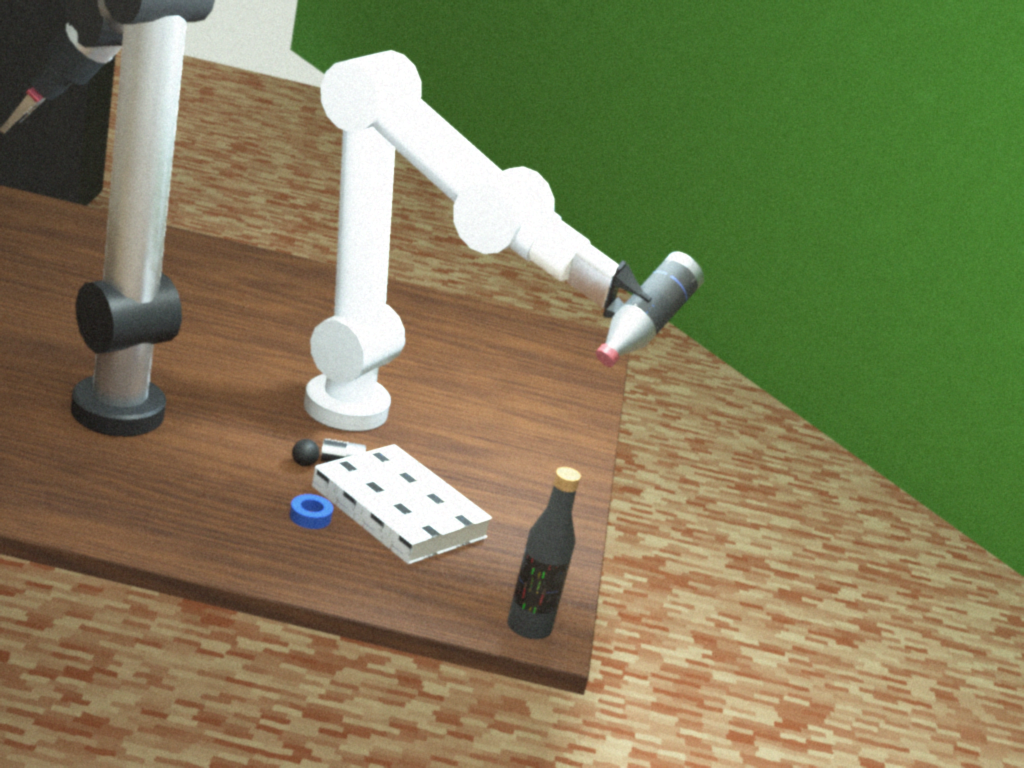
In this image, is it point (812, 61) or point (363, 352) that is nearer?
point (363, 352)

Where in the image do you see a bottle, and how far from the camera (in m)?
(545, 562), 2.032 m

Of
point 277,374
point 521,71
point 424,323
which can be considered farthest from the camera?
point 521,71

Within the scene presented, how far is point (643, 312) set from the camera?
216.2 cm

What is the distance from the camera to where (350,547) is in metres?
2.185

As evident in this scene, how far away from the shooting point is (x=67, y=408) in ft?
7.723

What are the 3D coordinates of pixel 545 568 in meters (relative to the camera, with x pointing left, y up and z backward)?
(-0.042, -0.231, -2.036)

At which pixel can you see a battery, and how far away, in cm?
(339,450), 235.2 cm

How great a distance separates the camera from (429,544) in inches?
86.42

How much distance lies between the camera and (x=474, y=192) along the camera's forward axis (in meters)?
2.204

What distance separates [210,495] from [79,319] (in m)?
0.317

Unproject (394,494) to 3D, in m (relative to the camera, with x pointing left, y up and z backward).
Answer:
(0.164, -0.154, -2.266)

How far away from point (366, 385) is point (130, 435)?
0.362 m

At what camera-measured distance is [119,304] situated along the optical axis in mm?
2230

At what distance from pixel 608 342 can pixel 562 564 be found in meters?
0.312

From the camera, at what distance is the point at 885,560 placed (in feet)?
13.695

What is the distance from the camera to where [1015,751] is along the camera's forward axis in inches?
139.77

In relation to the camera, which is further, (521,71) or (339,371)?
(521,71)

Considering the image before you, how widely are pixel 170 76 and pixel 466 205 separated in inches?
16.74
